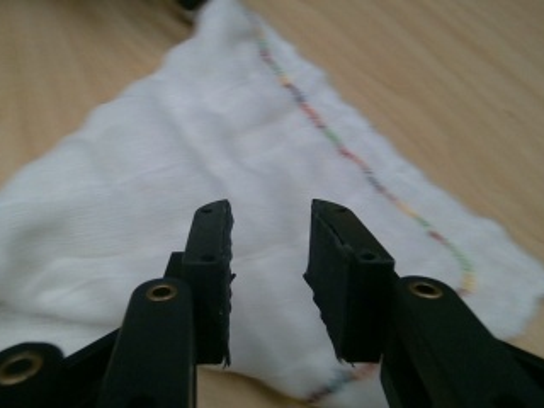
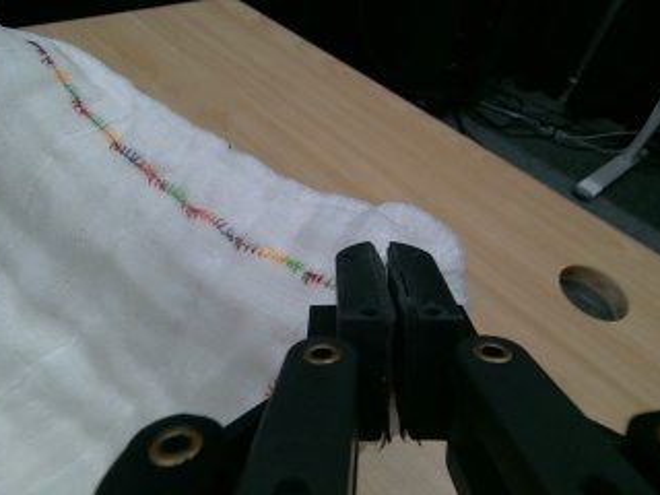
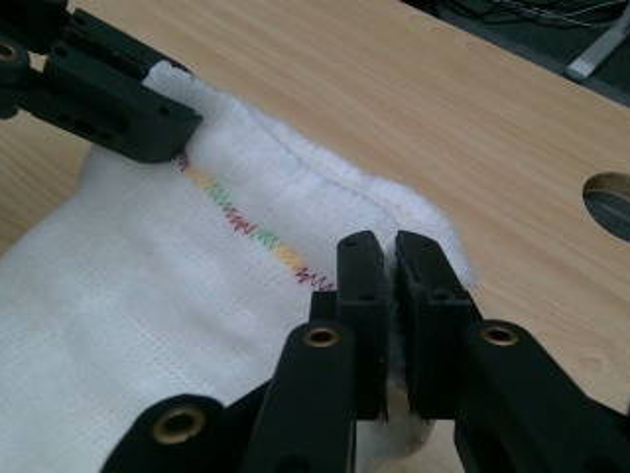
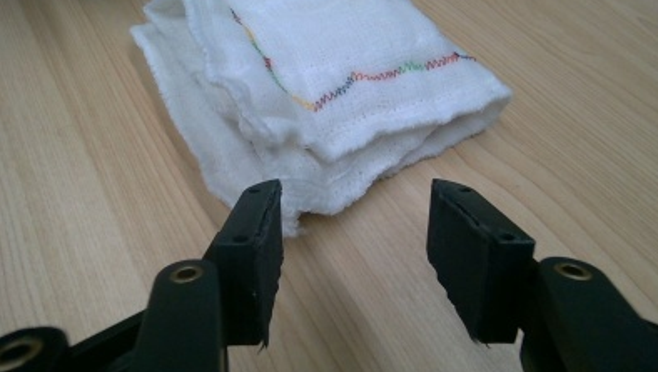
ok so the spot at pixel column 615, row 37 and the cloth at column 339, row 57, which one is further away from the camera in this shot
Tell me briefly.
The spot at pixel column 615, row 37, it's more distant.
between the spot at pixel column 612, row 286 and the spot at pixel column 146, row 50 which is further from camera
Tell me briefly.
My answer is the spot at pixel column 146, row 50.
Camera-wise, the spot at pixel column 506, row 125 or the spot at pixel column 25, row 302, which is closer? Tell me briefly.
The spot at pixel column 25, row 302.
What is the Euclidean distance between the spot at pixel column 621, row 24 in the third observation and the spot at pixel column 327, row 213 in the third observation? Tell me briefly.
~186.3 cm
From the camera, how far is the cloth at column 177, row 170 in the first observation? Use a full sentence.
The cloth at column 177, row 170 in the first observation sits about 17.3 cm away.
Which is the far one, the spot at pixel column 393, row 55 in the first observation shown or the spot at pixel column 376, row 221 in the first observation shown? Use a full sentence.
The spot at pixel column 393, row 55 in the first observation shown sits farther back.
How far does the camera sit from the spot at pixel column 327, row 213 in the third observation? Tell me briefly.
Close to 10.2 cm.
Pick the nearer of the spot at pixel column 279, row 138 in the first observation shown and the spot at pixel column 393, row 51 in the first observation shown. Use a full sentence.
The closer one is the spot at pixel column 279, row 138 in the first observation shown.
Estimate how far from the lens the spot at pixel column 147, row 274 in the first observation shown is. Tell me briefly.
Roughly 14.3 cm from the viewpoint.
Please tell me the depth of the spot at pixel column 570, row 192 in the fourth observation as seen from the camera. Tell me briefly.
The depth is 17.0 cm.
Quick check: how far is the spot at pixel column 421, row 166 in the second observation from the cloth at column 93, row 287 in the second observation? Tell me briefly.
approx 28.2 cm
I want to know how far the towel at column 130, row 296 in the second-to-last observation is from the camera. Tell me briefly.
12.3 cm, roughly.
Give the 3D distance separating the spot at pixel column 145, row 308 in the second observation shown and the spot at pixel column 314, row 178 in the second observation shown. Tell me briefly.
It's about 20.5 cm.
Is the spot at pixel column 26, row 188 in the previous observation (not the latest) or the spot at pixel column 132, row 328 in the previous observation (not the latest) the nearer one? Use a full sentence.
The spot at pixel column 132, row 328 in the previous observation (not the latest) is nearer the lens.
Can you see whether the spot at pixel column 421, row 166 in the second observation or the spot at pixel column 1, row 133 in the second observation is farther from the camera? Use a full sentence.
I think the spot at pixel column 421, row 166 in the second observation.
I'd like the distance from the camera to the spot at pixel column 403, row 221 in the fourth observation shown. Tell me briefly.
It's about 15.5 cm away.
